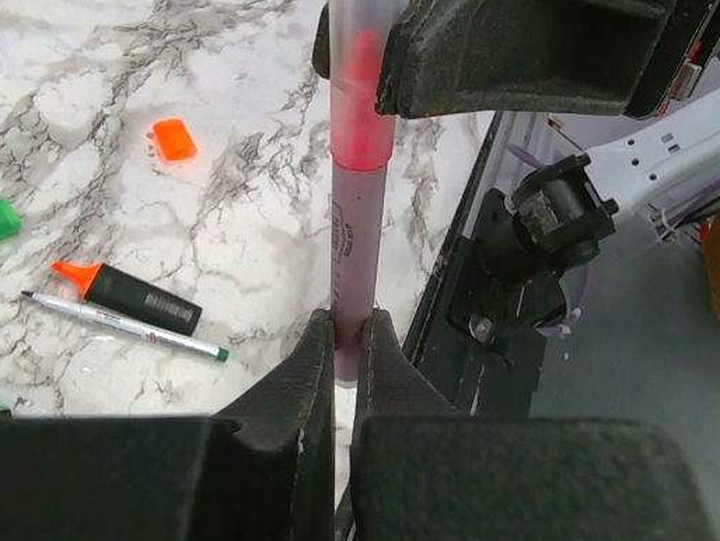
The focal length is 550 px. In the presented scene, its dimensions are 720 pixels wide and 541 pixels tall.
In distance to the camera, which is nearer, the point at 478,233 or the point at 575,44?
the point at 575,44

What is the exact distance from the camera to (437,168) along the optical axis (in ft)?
2.004

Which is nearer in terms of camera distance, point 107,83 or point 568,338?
point 107,83

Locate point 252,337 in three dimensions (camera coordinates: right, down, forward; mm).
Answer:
(-81, 50, 420)

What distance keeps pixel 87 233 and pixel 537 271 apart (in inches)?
15.08

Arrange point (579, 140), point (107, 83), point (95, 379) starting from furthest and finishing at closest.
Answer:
point (579, 140)
point (107, 83)
point (95, 379)

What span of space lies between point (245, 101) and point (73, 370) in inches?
11.34

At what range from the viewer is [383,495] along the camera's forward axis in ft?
0.105

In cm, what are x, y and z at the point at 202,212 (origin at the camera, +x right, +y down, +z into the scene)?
(-12.7, -4.7, 44.6)

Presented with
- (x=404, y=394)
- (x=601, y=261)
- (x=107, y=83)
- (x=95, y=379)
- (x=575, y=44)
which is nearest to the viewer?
(x=404, y=394)

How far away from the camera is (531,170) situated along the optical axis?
69.9 cm

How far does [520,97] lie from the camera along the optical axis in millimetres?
113

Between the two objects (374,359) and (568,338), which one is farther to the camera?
(568,338)

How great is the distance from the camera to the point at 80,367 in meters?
0.355

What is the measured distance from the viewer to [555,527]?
30 mm

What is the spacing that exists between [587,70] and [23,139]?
1.335 ft

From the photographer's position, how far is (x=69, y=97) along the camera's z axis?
43.4 centimetres

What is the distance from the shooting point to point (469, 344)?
1.686 ft

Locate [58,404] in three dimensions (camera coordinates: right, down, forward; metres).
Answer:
(-0.183, 0.081, 0.341)

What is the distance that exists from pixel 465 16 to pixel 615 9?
0.049 m

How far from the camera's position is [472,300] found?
53.4 cm

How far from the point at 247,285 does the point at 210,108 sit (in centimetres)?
17.5

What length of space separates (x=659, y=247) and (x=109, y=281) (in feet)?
2.323
